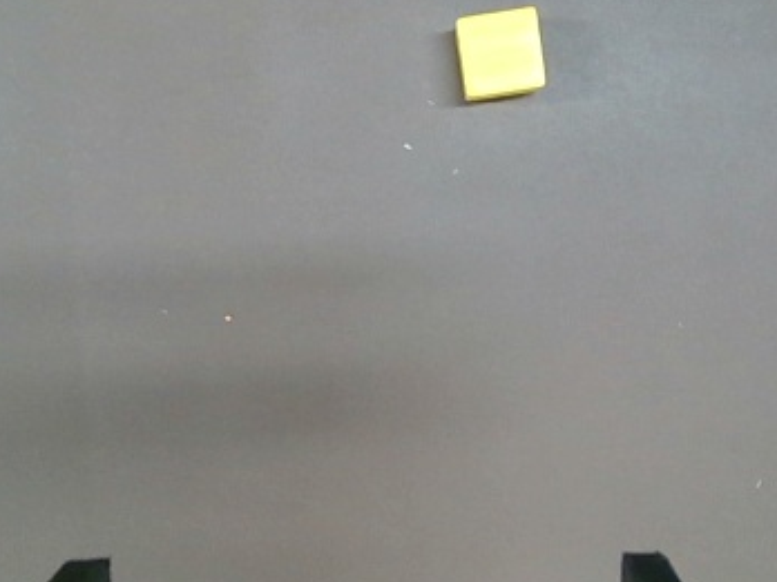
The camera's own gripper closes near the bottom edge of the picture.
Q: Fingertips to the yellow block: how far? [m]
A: 0.420 metres
